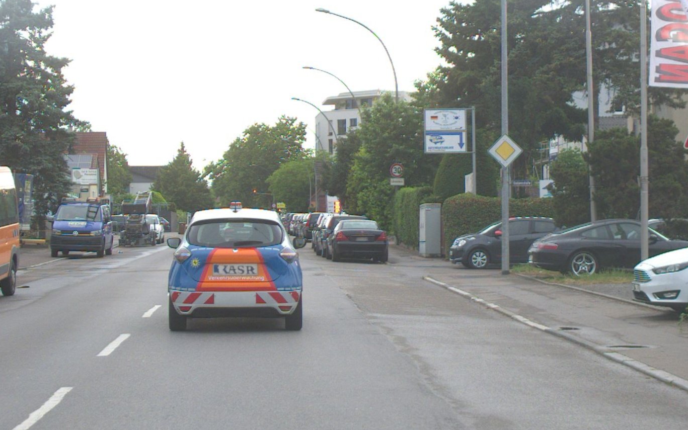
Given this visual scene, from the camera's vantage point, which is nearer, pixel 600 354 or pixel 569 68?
pixel 600 354

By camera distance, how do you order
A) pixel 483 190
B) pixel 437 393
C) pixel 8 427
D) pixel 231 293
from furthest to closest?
1. pixel 483 190
2. pixel 231 293
3. pixel 437 393
4. pixel 8 427

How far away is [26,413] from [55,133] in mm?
60135

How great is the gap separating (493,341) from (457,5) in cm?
4199

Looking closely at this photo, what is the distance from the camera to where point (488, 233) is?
48.2 metres

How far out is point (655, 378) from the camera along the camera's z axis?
1607cm

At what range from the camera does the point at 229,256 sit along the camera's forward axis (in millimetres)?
20968

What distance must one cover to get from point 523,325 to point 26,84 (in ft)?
170

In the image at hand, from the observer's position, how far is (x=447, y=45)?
65223 mm

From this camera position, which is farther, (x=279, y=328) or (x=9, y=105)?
(x=9, y=105)

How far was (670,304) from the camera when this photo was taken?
83.5 feet

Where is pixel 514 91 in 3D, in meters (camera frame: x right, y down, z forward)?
(5.21, -3.78, 53.10)

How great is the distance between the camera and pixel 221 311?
20871 mm

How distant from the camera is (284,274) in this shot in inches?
917

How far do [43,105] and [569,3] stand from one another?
27.5m

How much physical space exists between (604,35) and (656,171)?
13.5m

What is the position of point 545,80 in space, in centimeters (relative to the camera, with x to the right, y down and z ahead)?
(611, -407, 5256)

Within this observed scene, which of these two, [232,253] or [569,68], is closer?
[232,253]

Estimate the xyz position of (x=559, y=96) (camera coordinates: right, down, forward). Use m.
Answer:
(6.69, -3.65, 53.77)

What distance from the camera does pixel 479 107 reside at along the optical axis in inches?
2060

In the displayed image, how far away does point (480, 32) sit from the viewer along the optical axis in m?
60.6

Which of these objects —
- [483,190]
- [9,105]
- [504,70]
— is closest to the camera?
[483,190]

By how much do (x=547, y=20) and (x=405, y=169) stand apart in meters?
13.7
